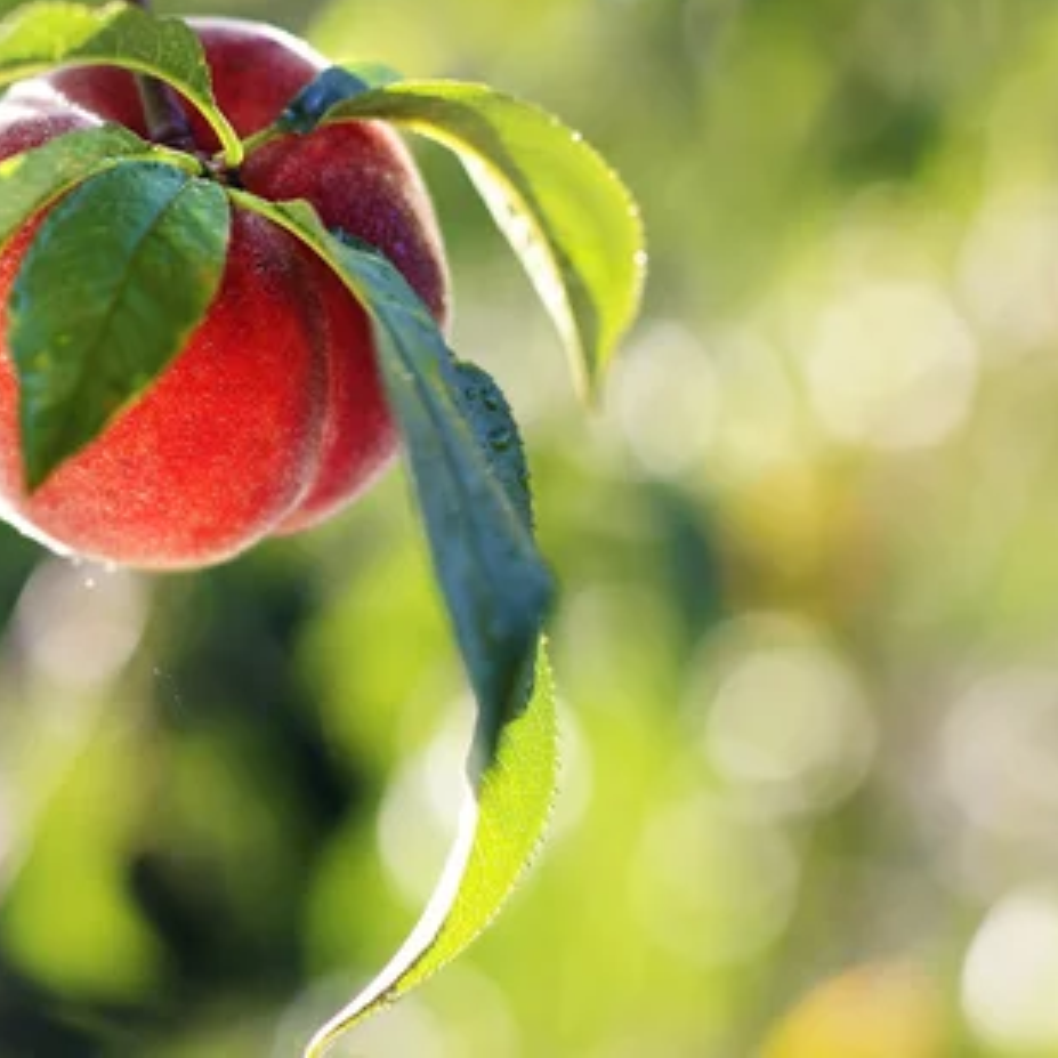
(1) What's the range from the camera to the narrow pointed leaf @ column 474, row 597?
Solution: It's about 0.411 m away.
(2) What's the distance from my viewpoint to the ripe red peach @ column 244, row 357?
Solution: 0.520 m, roughly.
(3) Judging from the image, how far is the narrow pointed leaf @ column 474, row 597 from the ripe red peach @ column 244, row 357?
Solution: Around 0.116 m.
